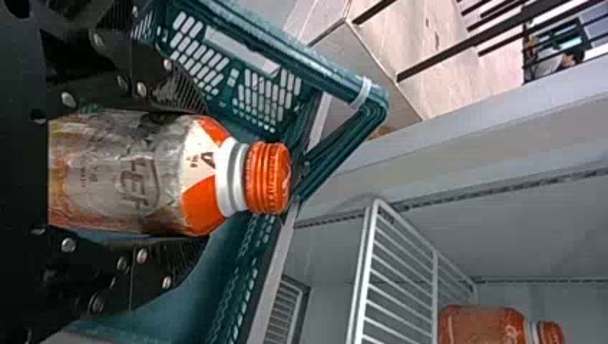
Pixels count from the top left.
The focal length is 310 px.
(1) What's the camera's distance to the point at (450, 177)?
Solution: Its depth is about 33.6 cm.
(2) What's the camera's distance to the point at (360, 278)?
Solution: Its depth is about 33.2 cm.
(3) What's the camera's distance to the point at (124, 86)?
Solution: Its depth is about 12.1 cm.
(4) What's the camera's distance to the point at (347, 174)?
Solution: Its depth is about 37.6 cm.
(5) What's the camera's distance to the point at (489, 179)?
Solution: Its depth is about 32.6 cm.
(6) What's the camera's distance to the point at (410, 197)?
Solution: Its depth is about 38.5 cm.
